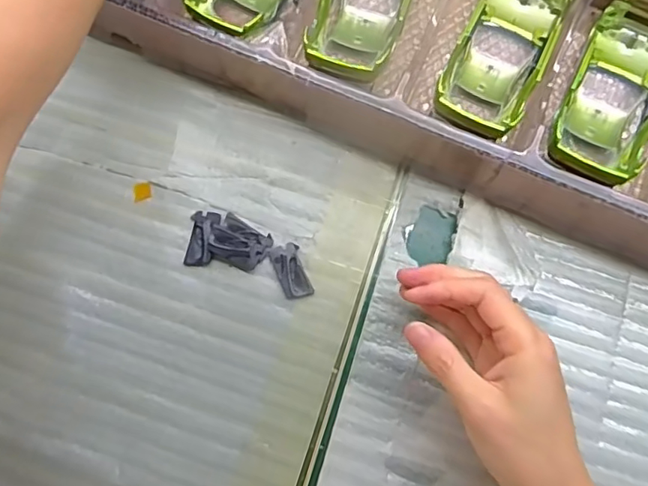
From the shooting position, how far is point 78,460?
325mm

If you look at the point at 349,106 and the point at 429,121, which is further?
the point at 349,106

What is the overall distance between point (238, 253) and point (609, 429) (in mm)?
236

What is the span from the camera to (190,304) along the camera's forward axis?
34.0 cm

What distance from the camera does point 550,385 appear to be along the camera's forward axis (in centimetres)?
26.9

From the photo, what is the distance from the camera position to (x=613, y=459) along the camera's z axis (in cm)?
32.1

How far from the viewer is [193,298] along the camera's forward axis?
34.0 centimetres

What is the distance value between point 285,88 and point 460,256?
0.490 feet

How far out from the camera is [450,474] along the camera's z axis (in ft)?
1.05

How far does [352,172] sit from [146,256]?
139mm

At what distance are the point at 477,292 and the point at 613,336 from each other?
0.11 meters

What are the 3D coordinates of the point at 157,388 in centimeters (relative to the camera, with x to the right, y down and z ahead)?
(-9.8, 8.6, 33.4)

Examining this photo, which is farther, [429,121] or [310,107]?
[310,107]

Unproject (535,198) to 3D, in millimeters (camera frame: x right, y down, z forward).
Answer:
(122, -26, 321)

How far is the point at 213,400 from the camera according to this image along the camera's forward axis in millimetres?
332

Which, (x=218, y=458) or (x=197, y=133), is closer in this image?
(x=218, y=458)

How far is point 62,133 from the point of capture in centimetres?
36.2

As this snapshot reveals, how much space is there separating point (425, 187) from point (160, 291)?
0.580 ft

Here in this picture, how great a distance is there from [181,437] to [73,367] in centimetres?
7.6

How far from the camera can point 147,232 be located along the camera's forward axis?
34.6cm

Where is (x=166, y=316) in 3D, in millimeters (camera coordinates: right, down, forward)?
(-95, 44, 339)
